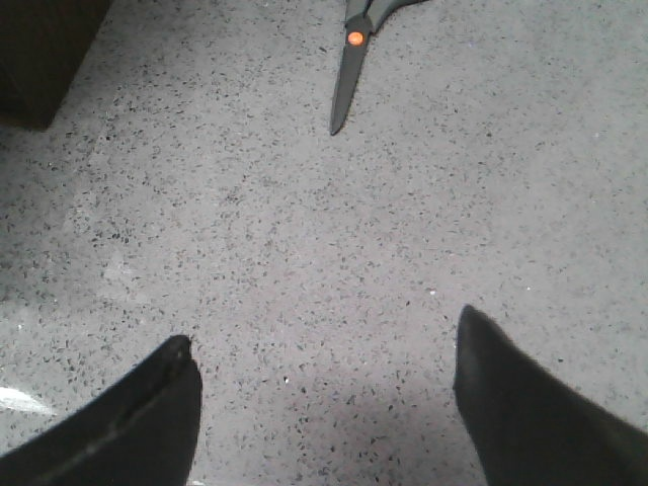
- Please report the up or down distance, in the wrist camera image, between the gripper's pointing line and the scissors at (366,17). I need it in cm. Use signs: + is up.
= 8.8
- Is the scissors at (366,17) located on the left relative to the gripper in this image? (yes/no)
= no
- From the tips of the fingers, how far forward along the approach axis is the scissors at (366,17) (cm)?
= 28.4
